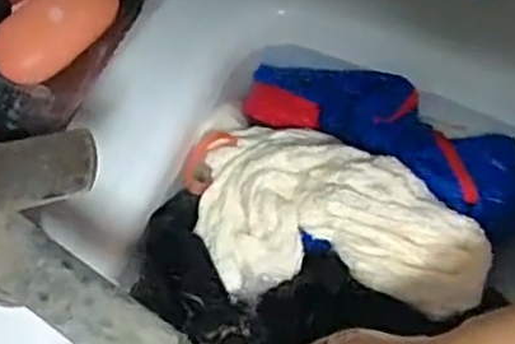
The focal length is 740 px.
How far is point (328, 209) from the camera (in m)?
0.54
